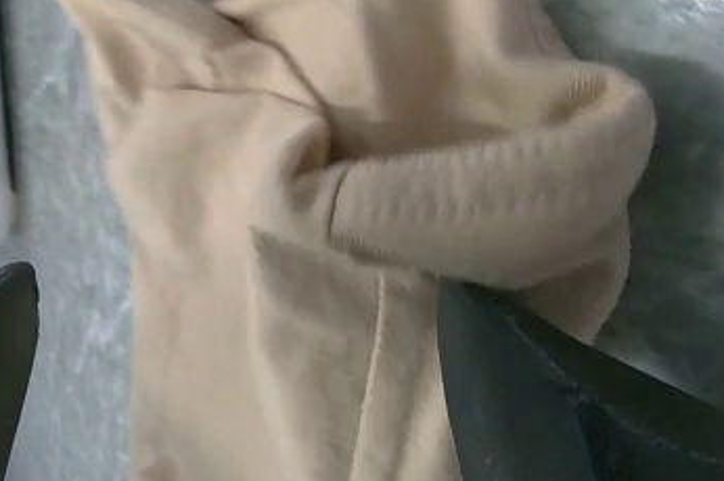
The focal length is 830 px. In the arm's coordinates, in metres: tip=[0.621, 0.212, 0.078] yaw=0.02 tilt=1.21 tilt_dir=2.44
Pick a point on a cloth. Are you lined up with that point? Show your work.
Cloth: pixel (356, 128)
Going straight down, the gripper lands at: (332, 264)
Gap right in the picture ≈ -0.011 m (as if seen from straight overhead; perspective puts the point's pixel right of the landing spot)
Gap up in the picture ≈ 0.024 m
Picture right, in the arm's axes = (cos(yaw), sin(yaw)) = (cos(0.02), sin(0.02)) = (1.000, 0.020)
Picture up, in the arm's axes = (-sin(yaw), cos(yaw)) = (-0.020, 1.000)
Move = gap right × picture right + gap up × picture up = -0.011 × (1.000, 0.020) + 0.024 × (-0.020, 1.000) = (-0.011, 0.024) m
Target = tip + move = (0.621, 0.212) + (-0.011, 0.024) = (0.610, 0.236) m
Length of the move = √((-0.011)² + 0.024²) = 0.026 m
Lined up (within 0.02 m)? 0.026 ≥ 0.02, so no
